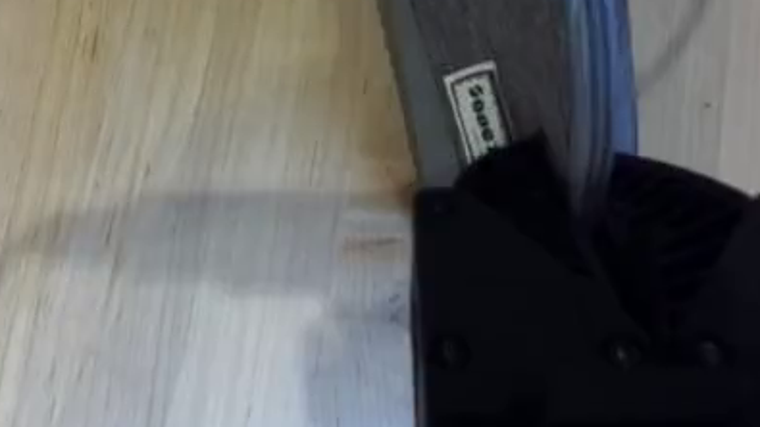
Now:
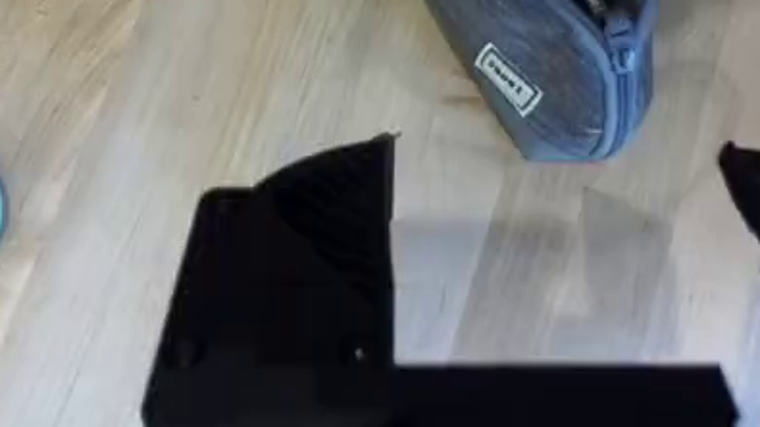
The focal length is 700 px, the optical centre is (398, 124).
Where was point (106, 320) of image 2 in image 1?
out of view
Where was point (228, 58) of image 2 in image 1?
out of view
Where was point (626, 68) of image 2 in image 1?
hidden
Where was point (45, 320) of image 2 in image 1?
out of view
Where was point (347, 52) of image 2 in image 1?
[180, 189]
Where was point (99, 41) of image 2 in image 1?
out of view
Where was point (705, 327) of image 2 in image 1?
out of view
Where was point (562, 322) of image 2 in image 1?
out of view
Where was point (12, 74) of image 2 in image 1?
out of view
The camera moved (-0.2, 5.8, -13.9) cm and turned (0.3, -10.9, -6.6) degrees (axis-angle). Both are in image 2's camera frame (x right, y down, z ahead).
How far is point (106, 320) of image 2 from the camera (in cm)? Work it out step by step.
In image 1: out of view, so can't triangulate
Depth by eye ≈ 37.4 cm
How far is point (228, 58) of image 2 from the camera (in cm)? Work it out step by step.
In image 1: out of view, so can't triangulate
Depth by eye ≈ 39.9 cm
